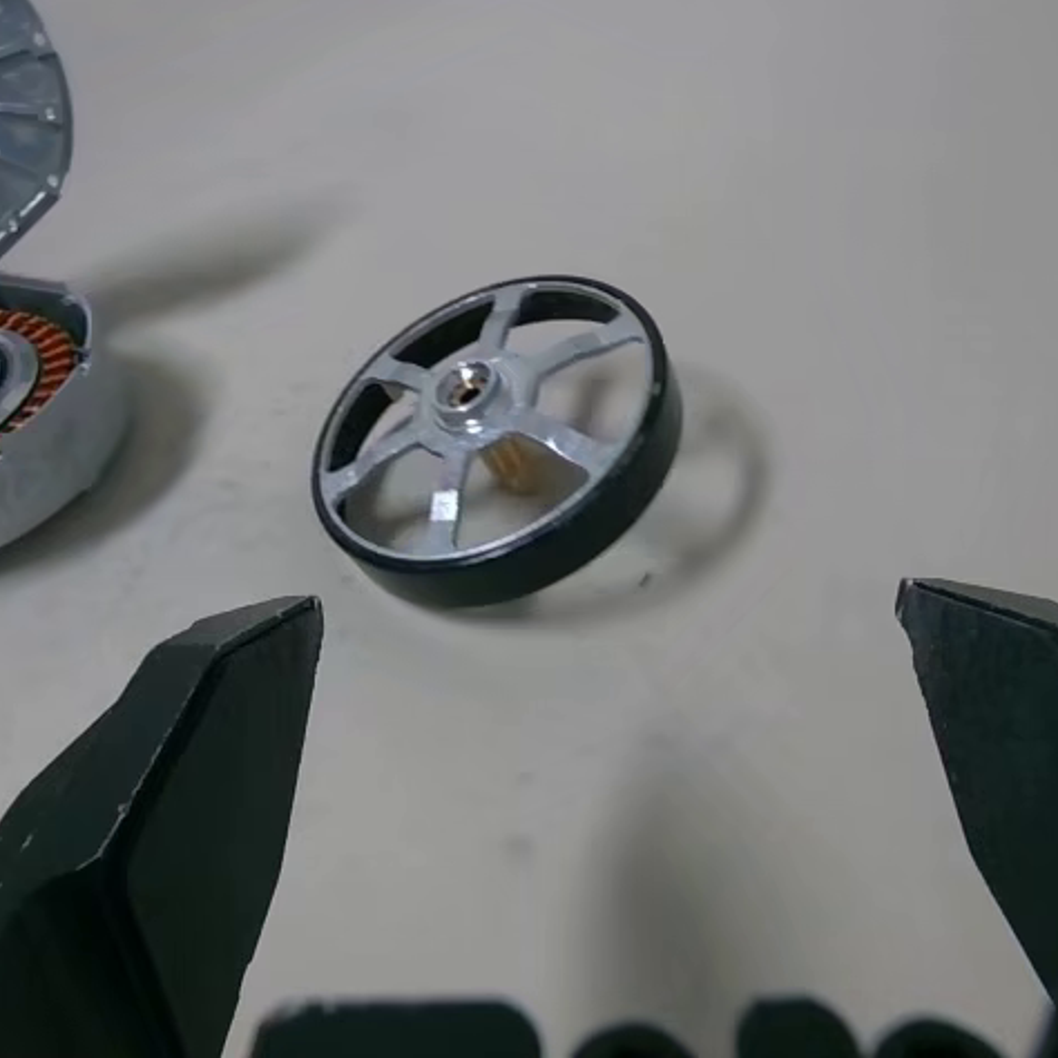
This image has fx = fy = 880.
the shiny spoked rotor located at <472, 387> real width ... 80 mm.
